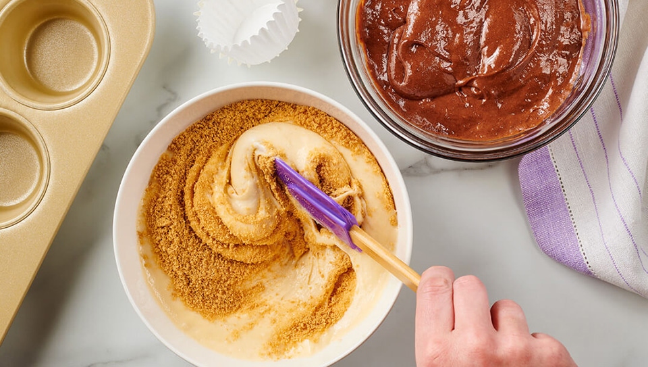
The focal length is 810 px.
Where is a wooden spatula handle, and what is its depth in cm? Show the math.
Position in the image: (385, 258)
Endpoints: (351, 230), (418, 285)
Size in pixels = sqrt((418 - 351)**2 + (285 - 230)**2) = 87 px
Real size ~ 5.2 cm
Depth = focal length * real size / size in pixels = 810 * 5.2 / 87 = 48.4 cm
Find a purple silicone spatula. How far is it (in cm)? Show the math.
Position in the image: (342, 224)
Endpoints: (275, 165), (418, 287)
Size in pixels = sqrt((418 - 275)**2 + (287 - 165)**2) = 188 px
Real size ~ 11.5 cm
Depth = focal length * real size / size in pixels = 810 * 11.5 / 188 = 49.5 cm
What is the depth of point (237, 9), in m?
0.573
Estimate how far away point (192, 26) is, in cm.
57.0
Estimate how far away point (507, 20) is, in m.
0.477
